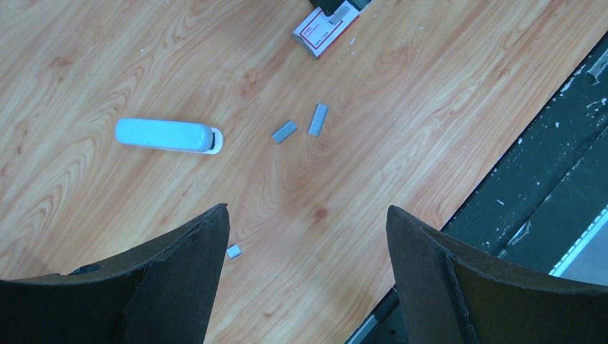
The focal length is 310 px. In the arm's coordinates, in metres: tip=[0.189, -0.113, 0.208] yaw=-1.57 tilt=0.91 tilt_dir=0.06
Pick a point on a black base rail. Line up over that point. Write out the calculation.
Black base rail: at (545, 179)
Going straight down, the gripper lands at: (319, 194)
Gap right in the picture ≈ 0.249 m
Gap up in the picture ≈ 0.020 m
Picture right, in the arm's axes = (cos(yaw), sin(yaw)) = (cos(-1.57), sin(-1.57)) = (0.001, -1.000)
Picture up, in the arm's axes = (-sin(yaw), cos(yaw)) = (1.000, 0.001)
Move = gap right × picture right + gap up × picture up = 0.249 × (0.001, -1.000) + 0.020 × (1.000, 0.001) = (0.020, -0.249) m
New position = tip + move = (0.189, -0.113) + (0.020, -0.249) = (0.209, -0.362) m
Length of the move = √(0.020² + (-0.249)²) = 0.250 m
Lined up to begin with (within 0.02 m)? 0.250 ≥ 0.02, so no
